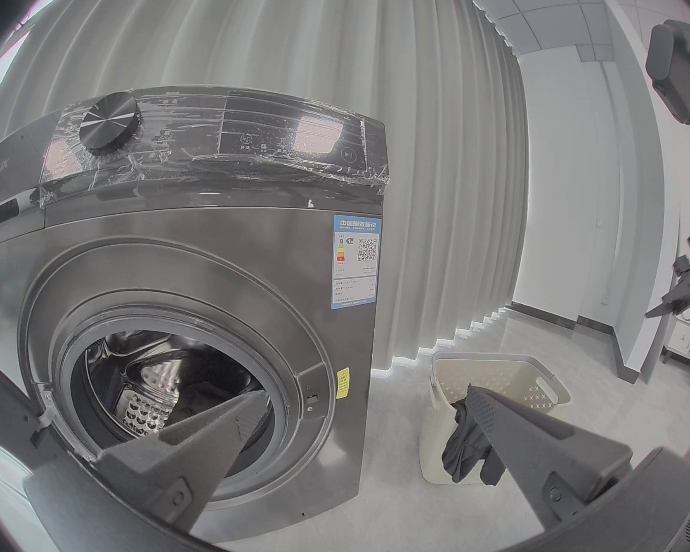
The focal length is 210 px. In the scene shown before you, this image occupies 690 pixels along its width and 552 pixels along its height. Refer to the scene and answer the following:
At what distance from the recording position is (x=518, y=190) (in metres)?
1.468

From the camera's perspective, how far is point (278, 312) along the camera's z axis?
0.756 ft

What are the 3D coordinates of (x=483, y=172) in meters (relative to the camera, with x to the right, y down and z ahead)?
(0.879, -0.680, 1.142)

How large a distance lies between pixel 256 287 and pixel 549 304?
2548 mm

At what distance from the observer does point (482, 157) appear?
3.637 ft

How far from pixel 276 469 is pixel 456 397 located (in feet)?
1.990

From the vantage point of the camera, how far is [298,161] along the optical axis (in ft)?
0.630

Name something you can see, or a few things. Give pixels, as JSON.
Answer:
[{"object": "drum", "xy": [164, 381]}]

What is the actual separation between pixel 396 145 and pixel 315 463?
3.334 ft

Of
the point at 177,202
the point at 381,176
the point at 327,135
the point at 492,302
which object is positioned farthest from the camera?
the point at 492,302

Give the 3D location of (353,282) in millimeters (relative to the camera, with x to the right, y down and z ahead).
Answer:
(11, 8, 263)

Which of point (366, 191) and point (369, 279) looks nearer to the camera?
point (366, 191)

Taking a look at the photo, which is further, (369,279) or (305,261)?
(369,279)

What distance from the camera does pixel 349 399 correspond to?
12.12 inches

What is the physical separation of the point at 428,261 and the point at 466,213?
449 millimetres

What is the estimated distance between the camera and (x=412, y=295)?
101.7 centimetres

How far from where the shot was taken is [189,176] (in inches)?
6.07

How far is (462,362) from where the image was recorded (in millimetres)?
582
